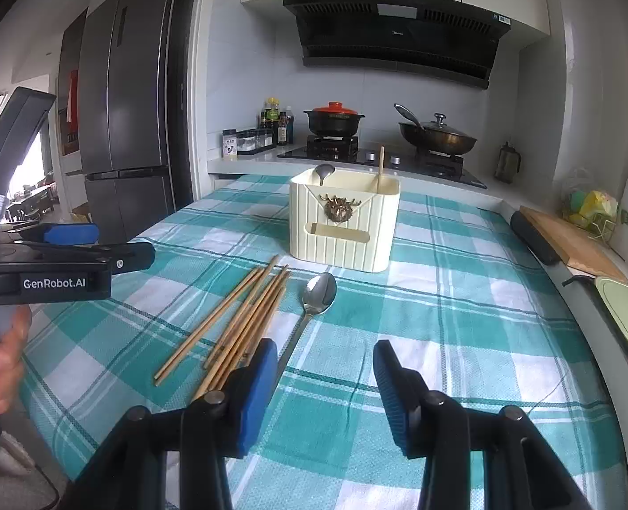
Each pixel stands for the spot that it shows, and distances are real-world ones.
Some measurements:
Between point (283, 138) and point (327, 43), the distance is 53.2 cm.
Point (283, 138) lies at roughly 126.9 cm from the camera.
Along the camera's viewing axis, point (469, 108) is 103.3 cm out.
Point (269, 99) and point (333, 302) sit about 122.9 cm from each other.
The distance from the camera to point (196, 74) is 72.3 cm.
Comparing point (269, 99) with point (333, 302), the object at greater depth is point (269, 99).
